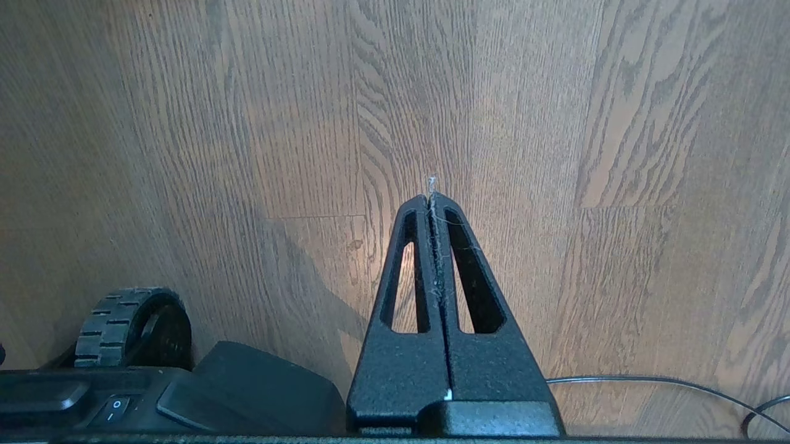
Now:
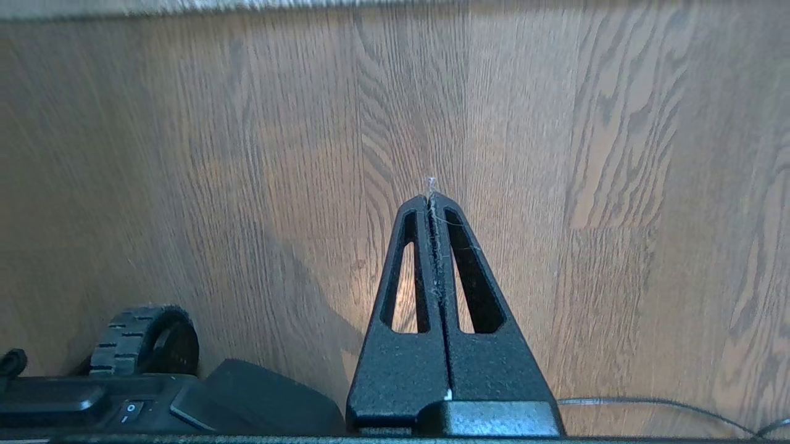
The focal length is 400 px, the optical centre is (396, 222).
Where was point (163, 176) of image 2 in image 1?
[141, 151]
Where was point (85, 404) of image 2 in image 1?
[67, 403]
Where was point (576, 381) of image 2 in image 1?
[578, 360]
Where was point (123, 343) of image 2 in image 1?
[109, 330]
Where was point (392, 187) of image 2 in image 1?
[391, 162]
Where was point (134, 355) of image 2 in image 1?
[121, 343]
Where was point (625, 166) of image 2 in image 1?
[645, 141]
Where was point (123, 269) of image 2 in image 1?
[106, 250]
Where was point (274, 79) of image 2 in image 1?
[258, 42]
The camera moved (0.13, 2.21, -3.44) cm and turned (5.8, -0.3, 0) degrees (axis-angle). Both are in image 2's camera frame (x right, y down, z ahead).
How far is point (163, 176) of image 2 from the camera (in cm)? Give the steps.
Same point in image 1: (141, 151)
Lens distortion: small
Without the rotation = (141, 151) rotated by (-5.8, 0.3, 0) degrees = (147, 192)
Disparity in x = 147 − 163 = -16 px
Pixels from centre = 147 − 396 = -249 px
Depth = (focal length × move right − pixels from centre × move ahead) ÷ disparity = (400 × 0.13 − (-249) × (-3.44)) ÷ (-16) = (52 − 856.56) ÷ (-16) = -804.56 ÷ (-16) = 50.3 cm
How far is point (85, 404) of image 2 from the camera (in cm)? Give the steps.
Same point in image 1: (67, 403)
Lens distortion: small
Without the rotation = (67, 403) rotated by (-5.8, 0.3, 0) degrees = (53, 453)
Disparity in y = 453 − 404 = 49 px
Pixels from centre = 453 − 222 = 231 px
Depth = (focal length × move down − pixels from centre × move ahead) ÷ disparity = (400 × 2.21 − 231 × (-3.44)) ÷ 49 = (884 − (-794.64)) ÷ 49 = 1678.64 ÷ 49 = 34.3 cm
